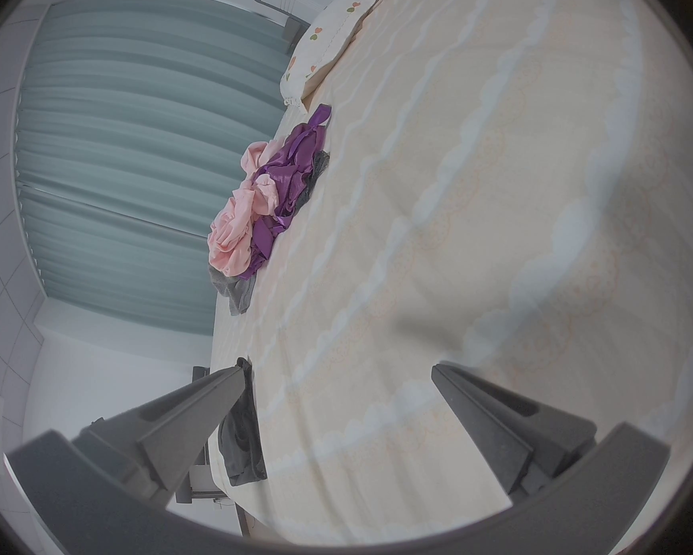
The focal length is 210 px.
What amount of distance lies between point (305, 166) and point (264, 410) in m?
0.36

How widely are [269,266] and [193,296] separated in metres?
2.25

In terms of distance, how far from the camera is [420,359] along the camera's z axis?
102 millimetres

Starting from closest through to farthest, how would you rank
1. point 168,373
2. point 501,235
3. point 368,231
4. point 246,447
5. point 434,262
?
1. point 501,235
2. point 434,262
3. point 368,231
4. point 246,447
5. point 168,373

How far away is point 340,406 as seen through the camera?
14.1cm

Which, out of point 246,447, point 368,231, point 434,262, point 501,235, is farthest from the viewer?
point 246,447

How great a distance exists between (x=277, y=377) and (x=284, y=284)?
12.4 cm

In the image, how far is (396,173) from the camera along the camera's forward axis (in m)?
0.14

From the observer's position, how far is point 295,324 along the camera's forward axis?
0.23 metres

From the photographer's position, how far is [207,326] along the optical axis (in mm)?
2356

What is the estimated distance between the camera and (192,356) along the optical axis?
2166 mm

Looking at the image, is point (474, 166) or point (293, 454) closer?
point (474, 166)

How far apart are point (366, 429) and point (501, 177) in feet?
0.53

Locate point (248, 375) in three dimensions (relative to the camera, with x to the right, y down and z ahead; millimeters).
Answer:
(-177, 182, 337)

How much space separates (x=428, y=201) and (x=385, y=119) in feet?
0.38

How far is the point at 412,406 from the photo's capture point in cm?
9.8

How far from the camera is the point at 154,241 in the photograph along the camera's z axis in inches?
53.96

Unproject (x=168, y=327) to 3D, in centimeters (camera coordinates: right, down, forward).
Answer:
(-232.8, 68.3, 212.9)

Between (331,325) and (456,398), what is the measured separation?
0.380 ft

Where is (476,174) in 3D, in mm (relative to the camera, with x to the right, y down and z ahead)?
(70, -54, 93)

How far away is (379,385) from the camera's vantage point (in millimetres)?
119
